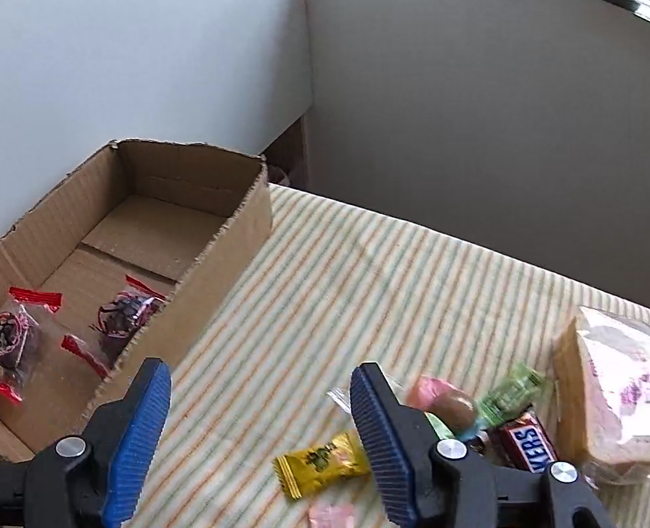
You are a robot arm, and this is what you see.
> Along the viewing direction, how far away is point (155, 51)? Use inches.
14.8 inches.
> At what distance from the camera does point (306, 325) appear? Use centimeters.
26.7 centimeters.
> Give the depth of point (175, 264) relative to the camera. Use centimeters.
29.6 centimeters.
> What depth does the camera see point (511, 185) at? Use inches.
27.1 inches.
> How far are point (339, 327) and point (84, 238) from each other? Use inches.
9.3 inches.
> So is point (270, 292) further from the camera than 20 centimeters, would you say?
Yep.
